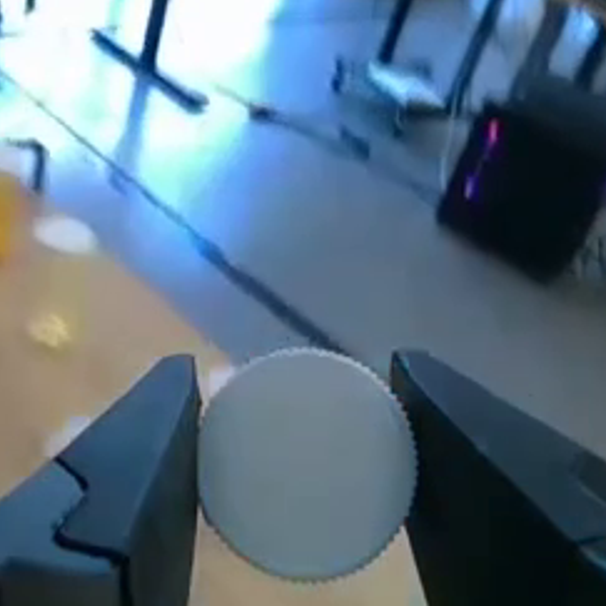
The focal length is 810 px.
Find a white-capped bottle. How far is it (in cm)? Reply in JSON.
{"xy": [303, 460], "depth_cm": 8.9}
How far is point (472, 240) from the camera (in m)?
2.872
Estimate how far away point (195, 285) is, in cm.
223.7
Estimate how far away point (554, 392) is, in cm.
222.9
